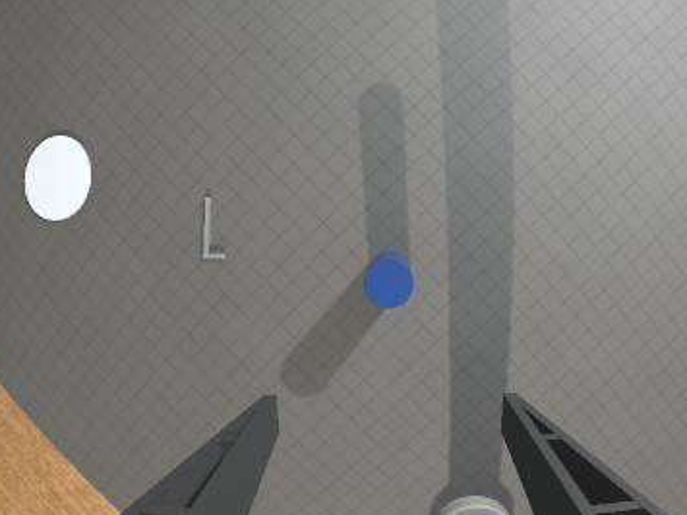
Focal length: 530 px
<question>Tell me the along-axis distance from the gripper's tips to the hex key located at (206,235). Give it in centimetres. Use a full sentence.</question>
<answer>Projected onto the approach axis, the distance from the fingertips to the hex key located at (206,235) comes to 35.3 centimetres.</answer>
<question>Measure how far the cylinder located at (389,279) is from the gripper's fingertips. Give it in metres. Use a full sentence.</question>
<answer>Measured from the fingertips, the cylinder located at (389,279) is 0.269 metres away.</answer>
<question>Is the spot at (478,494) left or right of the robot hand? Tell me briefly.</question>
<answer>Measured against the claw, the spot at (478,494) lies right.</answer>
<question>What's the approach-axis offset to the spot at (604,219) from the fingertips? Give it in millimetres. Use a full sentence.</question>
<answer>Ignoring sideways offset, the spot at (604,219) is ahead of the fingertips along the tool axis by 354 millimetres.</answer>
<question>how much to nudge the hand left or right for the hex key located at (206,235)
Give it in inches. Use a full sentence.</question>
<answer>The lateral offset of the hex key located at (206,235) from the gripper fingertips is 6.7 inches to the left.</answer>
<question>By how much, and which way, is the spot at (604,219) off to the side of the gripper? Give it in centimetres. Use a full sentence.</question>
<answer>Measured sideways from the fingers, the position of the spot at (604,219) is 20.5 centimetres to the right.</answer>
